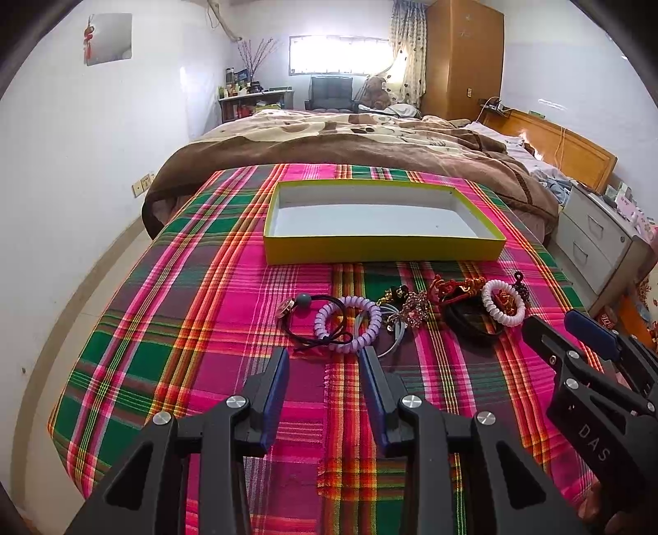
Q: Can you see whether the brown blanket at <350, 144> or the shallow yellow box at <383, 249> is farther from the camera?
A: the brown blanket
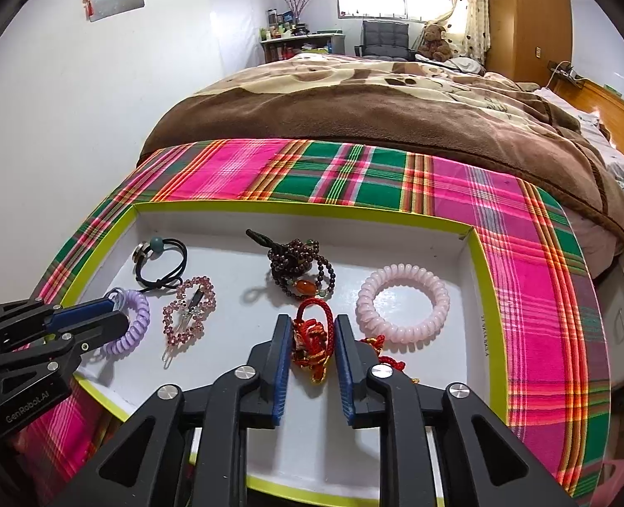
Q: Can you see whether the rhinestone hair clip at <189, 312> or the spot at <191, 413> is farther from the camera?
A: the rhinestone hair clip at <189, 312>
